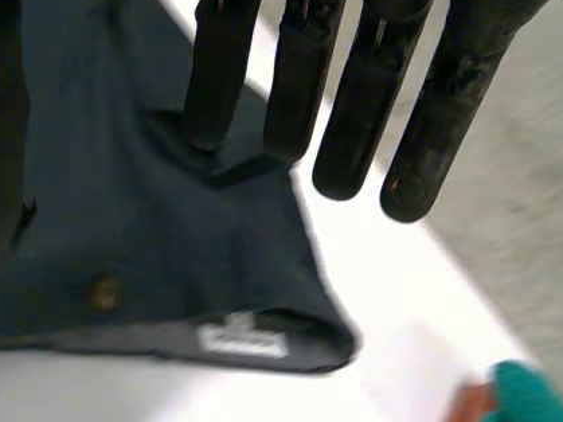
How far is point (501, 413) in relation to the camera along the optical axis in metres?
0.389

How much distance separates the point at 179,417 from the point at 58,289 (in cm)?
9.6

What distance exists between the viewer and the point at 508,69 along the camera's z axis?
68.1 centimetres

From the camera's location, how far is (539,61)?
66.6 centimetres

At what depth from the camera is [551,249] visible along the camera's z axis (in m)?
0.704

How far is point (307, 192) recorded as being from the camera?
0.548m

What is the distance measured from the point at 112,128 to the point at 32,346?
190 mm

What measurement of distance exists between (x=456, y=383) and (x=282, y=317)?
244mm

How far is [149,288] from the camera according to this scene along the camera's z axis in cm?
31.9

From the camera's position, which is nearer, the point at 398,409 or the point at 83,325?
the point at 83,325

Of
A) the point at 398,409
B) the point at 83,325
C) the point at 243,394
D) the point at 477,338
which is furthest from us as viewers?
the point at 477,338

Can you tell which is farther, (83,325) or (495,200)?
(495,200)

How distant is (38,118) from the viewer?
344mm

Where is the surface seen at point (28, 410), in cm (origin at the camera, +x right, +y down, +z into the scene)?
(-11.4, 9.1, 22.4)

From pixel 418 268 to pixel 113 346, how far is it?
1.462 feet

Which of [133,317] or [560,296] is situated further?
[560,296]

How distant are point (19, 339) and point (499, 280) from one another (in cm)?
65.3

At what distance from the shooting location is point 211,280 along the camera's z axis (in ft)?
1.180

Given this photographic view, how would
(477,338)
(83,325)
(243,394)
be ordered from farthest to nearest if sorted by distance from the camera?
(477,338) → (243,394) → (83,325)

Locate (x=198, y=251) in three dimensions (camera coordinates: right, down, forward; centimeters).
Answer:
(-5.9, 2.9, 36.9)

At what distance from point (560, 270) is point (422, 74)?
0.307m

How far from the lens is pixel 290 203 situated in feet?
1.611

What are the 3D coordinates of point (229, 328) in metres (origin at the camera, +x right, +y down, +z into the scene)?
(-0.035, 0.077, 0.344)
